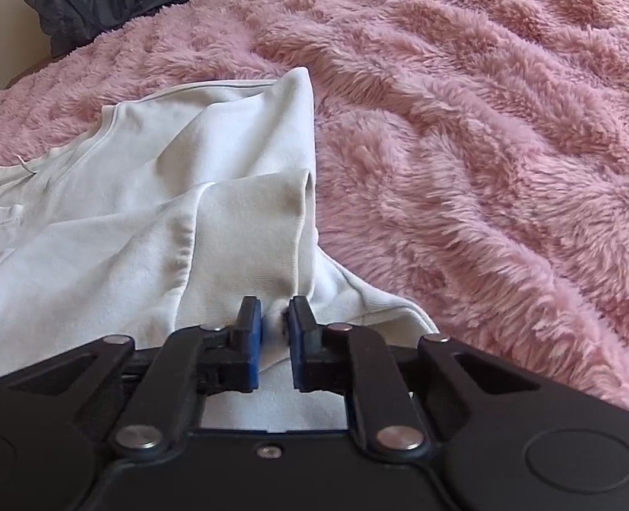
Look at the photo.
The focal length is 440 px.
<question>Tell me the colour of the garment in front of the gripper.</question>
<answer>The garment is off-white.</answer>
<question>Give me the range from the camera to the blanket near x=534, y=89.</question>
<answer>Maybe 9.0 in.</answer>
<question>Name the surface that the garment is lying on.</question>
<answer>It is lying on a fluffy pink blanket.</answer>
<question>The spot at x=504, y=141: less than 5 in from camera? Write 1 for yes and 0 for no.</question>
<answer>0</answer>
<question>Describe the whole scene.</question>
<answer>An off-white garment, partly folded, lies on a fluffy pink blanket. A black two-fingered gripper reaches in from the bottom of the view, with its fingertips over the fabric. Something dark is partly visible in the top left corner.</answer>
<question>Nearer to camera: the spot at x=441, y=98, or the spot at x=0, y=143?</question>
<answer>The spot at x=441, y=98 is closest.</answer>
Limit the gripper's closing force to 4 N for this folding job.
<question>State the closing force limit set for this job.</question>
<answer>4 N</answer>
